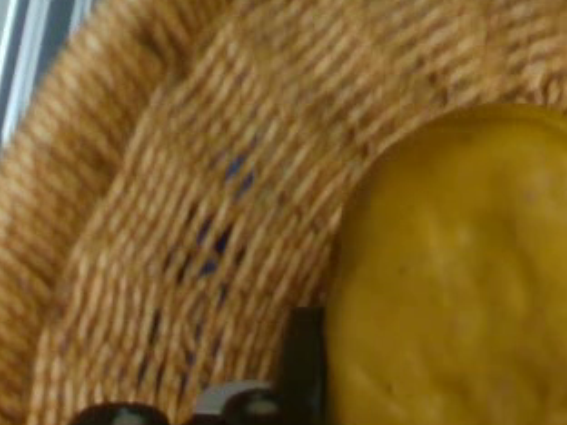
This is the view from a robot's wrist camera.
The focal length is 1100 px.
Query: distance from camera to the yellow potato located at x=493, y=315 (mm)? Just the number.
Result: 151
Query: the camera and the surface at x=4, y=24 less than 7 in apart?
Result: nope
